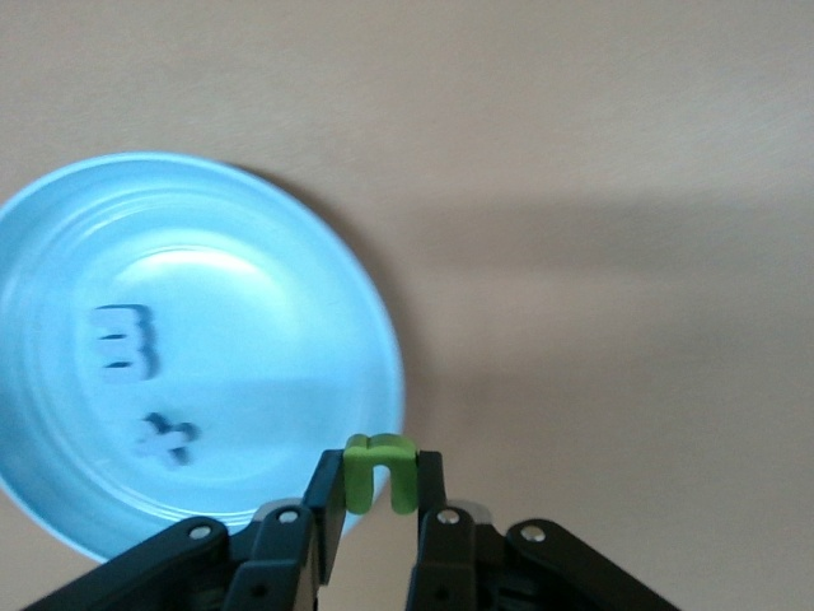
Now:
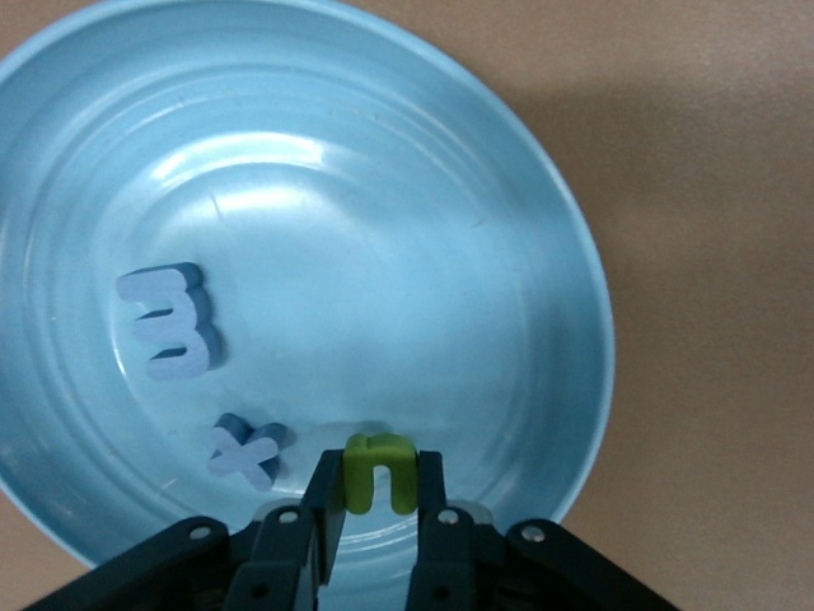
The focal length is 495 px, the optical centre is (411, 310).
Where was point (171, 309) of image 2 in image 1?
[123, 335]
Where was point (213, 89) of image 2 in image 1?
[171, 201]
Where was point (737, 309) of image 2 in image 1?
[496, 374]
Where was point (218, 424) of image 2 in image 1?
[144, 419]
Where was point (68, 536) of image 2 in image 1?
[18, 491]
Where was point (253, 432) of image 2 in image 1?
[169, 427]
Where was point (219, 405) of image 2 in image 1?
[147, 405]
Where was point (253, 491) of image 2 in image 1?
[161, 470]
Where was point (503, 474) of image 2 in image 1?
hidden
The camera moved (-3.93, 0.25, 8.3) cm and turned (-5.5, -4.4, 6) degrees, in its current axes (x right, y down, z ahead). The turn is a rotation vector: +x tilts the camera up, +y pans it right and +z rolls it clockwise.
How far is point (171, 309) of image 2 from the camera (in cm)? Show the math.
Match in image 1: (123, 335)
Lens distortion: small
With the camera's turn undone = (123, 335) rotated by (5.5, 4.4, -6) degrees = (174, 314)
Disparity in y = 314 - 309 = 5 px, too small to triangulate
Depth ~ 15.6 cm
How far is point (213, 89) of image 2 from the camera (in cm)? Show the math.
Match in image 1: (171, 201)
Lens distortion: small
With the camera's turn undone = (171, 201) rotated by (5.5, 4.4, -6) degrees = (199, 178)
Disparity in y = 178 - 89 = 89 px
Pixels from centre = 178 - 310 = -132 px
Depth = (focal length * move down - pixels from centre * move ahead) / disparity = (495 * 0.25 - (-132) * 8.3) / 89 = (123.75 - (-1095.6)) / 89 = 1219.35 / 89 = 13.7 cm
